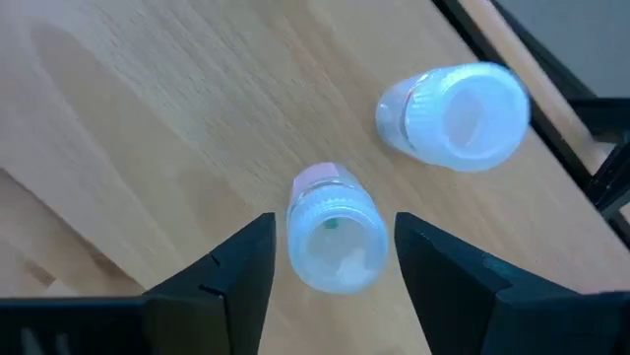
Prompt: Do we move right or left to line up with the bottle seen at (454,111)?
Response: right

